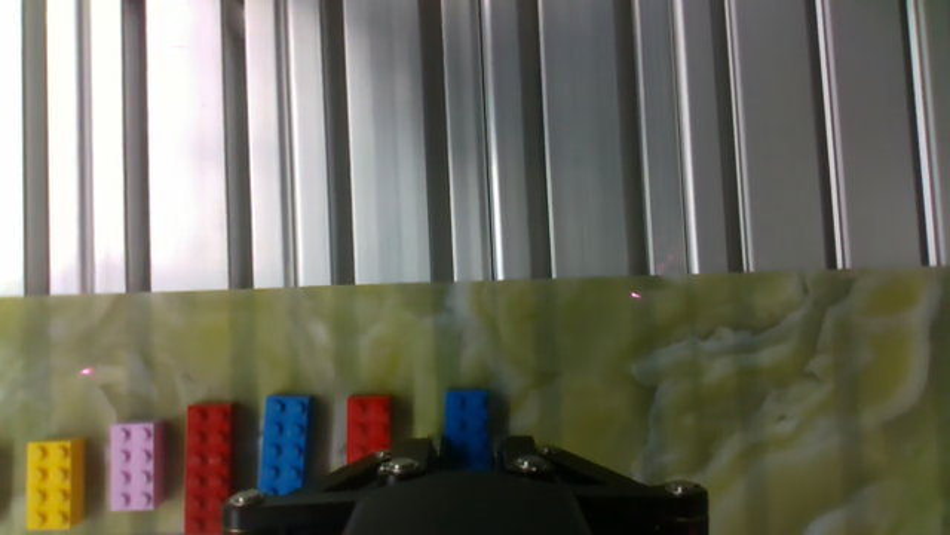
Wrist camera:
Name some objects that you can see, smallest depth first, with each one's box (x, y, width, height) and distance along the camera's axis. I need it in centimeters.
- blue lego brick: [444, 389, 49, 82], 22.9 cm
- yellow lego brick: [27, 438, 58, 93], 24.7 cm
- pink lego brick: [110, 422, 55, 89], 25.0 cm
- red lego brick: [184, 404, 51, 131], 25.1 cm
- blue lego brick: [258, 395, 52, 101], 25.3 cm
- red lego brick: [347, 395, 43, 67], 25.3 cm

